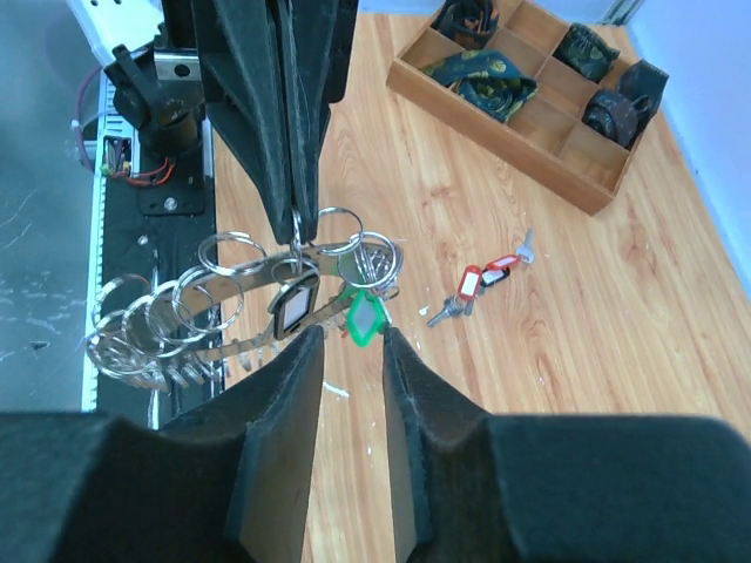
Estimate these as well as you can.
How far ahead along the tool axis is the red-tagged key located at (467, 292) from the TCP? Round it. 26 centimetres
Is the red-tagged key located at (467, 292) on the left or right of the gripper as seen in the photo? right
